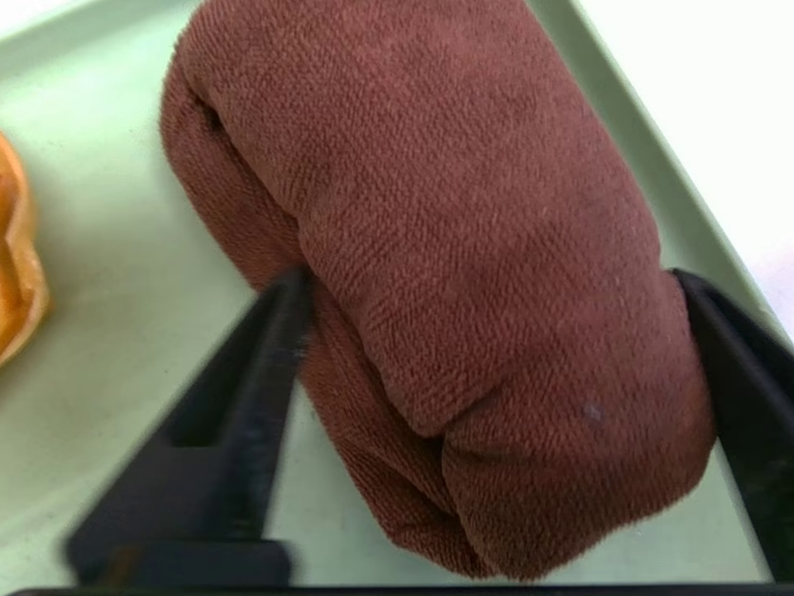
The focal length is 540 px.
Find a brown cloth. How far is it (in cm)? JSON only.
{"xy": [393, 156], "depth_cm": 8.8}
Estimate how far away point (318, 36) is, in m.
0.09
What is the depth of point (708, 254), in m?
0.15
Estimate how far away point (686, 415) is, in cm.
9.1
